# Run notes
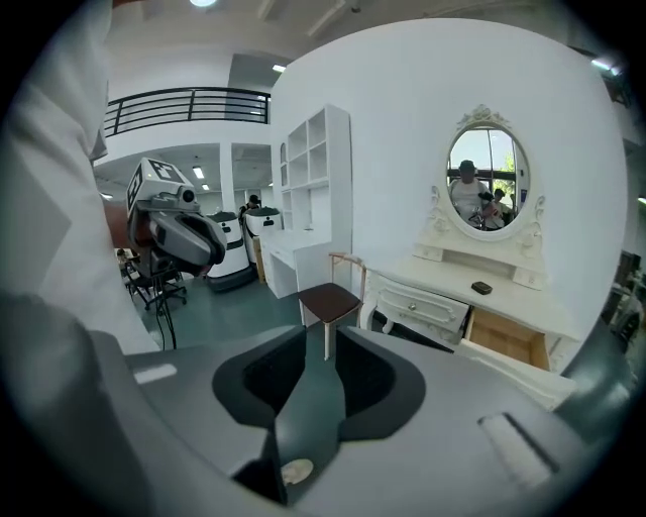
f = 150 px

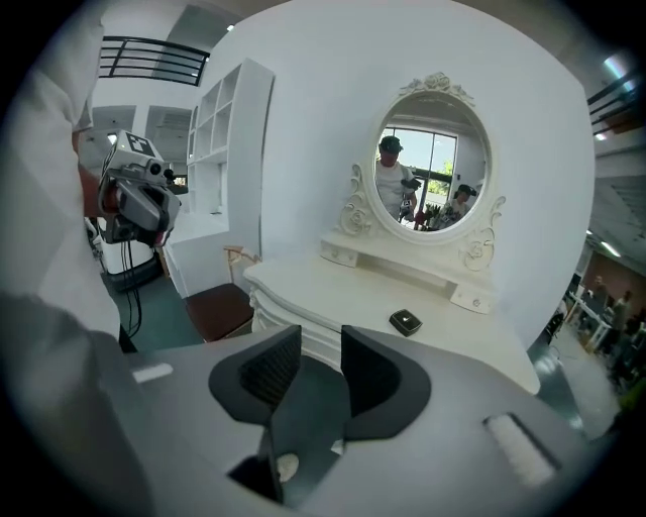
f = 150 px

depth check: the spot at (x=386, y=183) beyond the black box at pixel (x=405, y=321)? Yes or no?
Yes
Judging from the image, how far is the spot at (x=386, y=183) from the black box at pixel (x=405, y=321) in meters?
0.54 m
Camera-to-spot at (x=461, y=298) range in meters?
0.42 m
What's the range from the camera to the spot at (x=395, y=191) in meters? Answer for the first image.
1.01 m
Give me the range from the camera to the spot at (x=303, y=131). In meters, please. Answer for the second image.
0.73 m
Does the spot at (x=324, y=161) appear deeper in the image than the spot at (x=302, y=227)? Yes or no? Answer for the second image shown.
No
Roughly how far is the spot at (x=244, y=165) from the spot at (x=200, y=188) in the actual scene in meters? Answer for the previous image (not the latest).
1.27 m
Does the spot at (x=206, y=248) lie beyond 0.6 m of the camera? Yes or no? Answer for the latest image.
Yes
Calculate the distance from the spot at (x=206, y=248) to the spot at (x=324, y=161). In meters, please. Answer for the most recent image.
0.86 m
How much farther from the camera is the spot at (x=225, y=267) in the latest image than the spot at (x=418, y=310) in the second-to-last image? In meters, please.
0.39 m
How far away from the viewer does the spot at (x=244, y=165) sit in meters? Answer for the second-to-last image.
3.20 m
